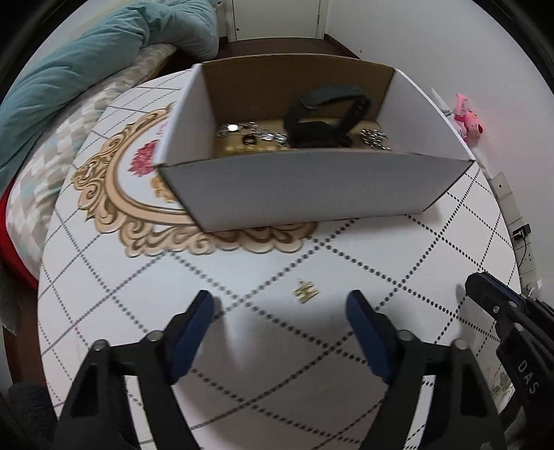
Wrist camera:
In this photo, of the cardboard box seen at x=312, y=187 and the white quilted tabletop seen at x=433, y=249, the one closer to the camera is the cardboard box.
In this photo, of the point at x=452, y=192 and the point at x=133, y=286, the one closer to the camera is the point at x=133, y=286.
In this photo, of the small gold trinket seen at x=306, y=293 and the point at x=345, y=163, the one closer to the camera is the point at x=345, y=163.
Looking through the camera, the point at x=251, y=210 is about 4.7 inches away.
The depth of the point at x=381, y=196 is 4.7 inches.
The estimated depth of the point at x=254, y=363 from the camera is 4.3 inches.
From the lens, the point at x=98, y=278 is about 4.9 inches away.
